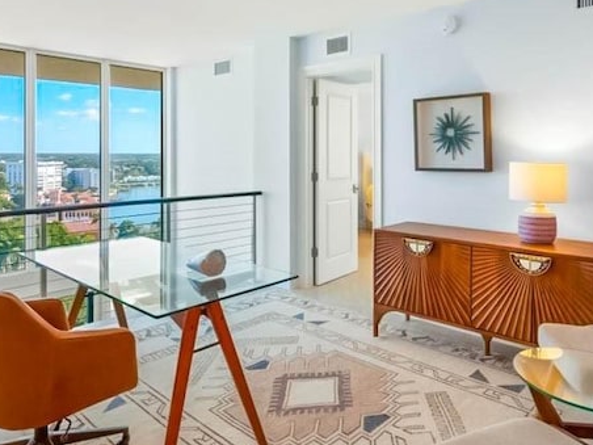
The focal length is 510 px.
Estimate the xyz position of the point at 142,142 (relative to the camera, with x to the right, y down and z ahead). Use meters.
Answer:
(-1.97, -1.02, 6.58)

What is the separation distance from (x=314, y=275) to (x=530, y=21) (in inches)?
114

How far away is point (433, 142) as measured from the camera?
13.2 feet

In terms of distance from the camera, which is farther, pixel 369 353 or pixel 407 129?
pixel 407 129

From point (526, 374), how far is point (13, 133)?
5.43 metres

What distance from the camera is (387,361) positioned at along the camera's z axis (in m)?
3.33

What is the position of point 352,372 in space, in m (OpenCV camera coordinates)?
(0.35, 0.93, 3.16)

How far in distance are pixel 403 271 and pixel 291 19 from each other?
232cm

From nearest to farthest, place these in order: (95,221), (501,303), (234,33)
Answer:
(501,303), (234,33), (95,221)

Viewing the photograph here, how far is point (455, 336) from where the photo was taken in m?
3.81

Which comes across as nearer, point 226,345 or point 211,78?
point 226,345

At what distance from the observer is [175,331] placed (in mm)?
3910

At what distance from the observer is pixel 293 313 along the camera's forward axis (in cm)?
436

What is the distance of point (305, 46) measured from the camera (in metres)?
4.97

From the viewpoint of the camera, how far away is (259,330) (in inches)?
155

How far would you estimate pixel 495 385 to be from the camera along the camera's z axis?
2.96 metres

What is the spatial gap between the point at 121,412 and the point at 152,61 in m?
4.69

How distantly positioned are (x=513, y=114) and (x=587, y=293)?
1.41m

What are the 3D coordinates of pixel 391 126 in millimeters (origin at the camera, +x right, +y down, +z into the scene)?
(800, -803, 4348)

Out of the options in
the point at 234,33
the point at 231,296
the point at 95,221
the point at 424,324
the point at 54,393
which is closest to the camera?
the point at 54,393

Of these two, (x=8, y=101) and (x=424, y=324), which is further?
(x=8, y=101)

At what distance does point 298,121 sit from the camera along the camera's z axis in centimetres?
506

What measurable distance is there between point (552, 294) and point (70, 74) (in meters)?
5.41
